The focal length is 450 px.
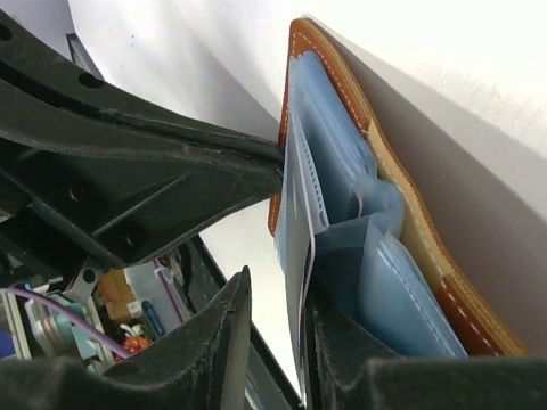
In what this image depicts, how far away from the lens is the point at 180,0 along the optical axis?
229 mm

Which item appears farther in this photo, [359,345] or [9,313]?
[9,313]

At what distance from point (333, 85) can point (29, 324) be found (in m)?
2.523

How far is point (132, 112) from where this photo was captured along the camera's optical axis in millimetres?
170

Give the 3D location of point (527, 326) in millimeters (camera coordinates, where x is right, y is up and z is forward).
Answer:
(60, -29, 102)

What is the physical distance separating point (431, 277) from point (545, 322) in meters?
0.028

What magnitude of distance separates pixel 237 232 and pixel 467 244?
169 mm

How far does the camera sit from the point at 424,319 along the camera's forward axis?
0.304 feet

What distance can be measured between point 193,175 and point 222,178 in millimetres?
11

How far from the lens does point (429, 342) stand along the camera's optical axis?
0.091 meters

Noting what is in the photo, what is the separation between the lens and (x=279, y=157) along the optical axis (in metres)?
0.173

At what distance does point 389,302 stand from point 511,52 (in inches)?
2.32

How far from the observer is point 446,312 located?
3.70 inches

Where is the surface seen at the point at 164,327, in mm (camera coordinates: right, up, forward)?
(-173, -195, 712)

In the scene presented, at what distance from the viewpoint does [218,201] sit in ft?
0.588

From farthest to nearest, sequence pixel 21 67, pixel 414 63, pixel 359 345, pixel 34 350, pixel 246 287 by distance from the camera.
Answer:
pixel 34 350
pixel 21 67
pixel 246 287
pixel 414 63
pixel 359 345

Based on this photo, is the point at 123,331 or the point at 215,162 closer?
the point at 215,162

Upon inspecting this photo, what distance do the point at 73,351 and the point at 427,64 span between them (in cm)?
240.9

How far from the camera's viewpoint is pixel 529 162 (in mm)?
90

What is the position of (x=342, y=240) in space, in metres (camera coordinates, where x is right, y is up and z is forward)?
(0.018, -0.010, 0.119)

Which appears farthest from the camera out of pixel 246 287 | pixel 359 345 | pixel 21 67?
pixel 21 67

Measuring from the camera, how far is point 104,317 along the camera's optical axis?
2311 mm

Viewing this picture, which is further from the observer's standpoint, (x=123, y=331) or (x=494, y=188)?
(x=123, y=331)
